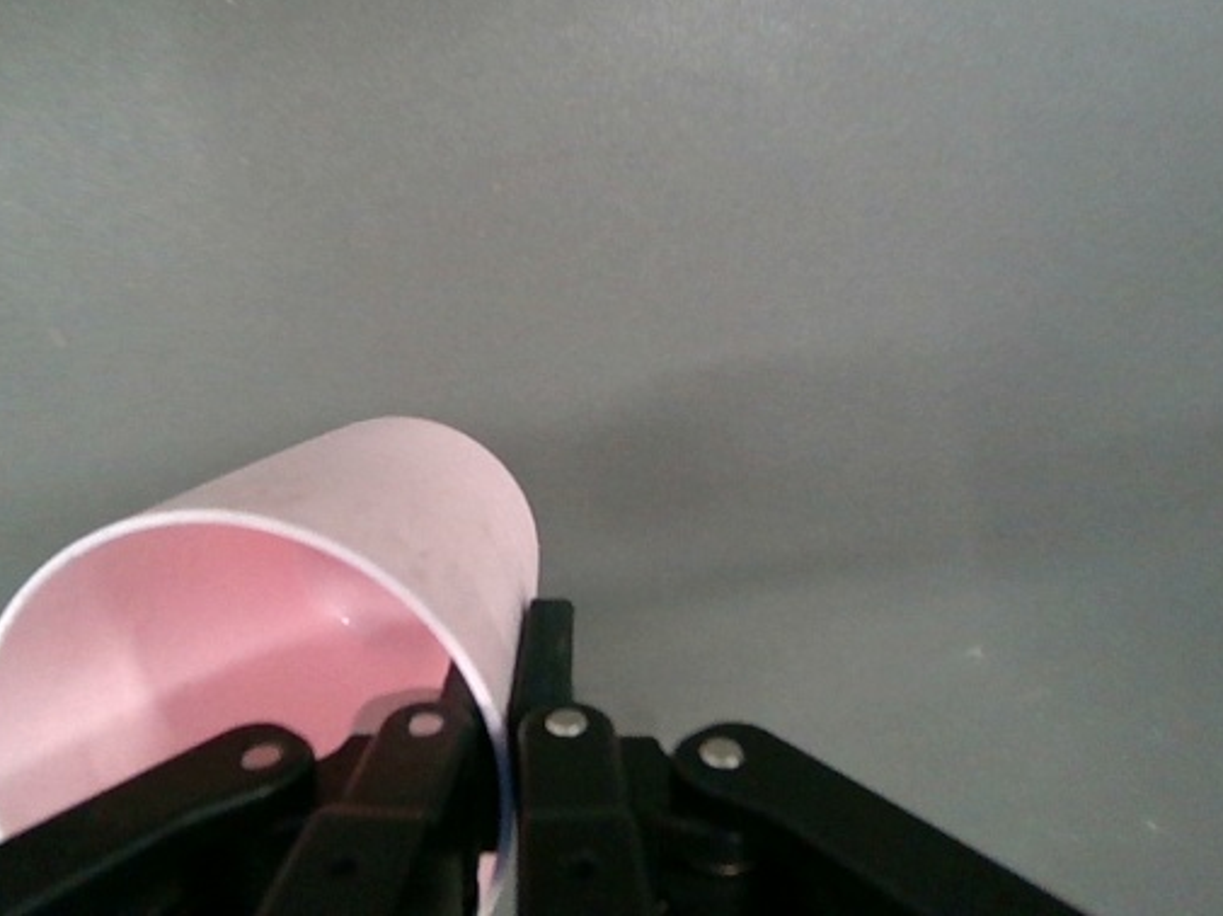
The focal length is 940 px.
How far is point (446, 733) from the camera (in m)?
0.118
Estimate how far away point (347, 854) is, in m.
0.088
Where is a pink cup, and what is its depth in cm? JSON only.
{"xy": [308, 590], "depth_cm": 20.2}
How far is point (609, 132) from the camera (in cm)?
28.3
